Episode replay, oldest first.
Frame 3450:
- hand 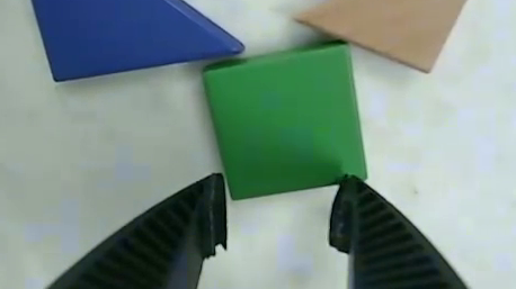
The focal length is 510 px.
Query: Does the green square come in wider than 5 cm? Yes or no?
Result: No
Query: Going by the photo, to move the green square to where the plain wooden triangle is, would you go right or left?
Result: Right
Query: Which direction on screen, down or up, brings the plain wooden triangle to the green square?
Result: Down
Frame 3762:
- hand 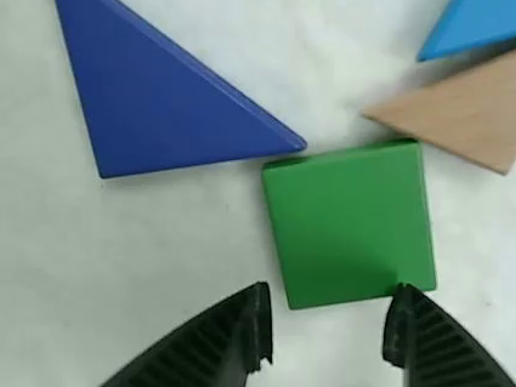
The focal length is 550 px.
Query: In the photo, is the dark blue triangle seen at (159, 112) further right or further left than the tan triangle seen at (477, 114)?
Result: Left
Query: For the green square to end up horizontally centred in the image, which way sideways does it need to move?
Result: Left
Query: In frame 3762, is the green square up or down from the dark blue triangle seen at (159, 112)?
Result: Down
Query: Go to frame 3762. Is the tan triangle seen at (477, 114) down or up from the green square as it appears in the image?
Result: Up
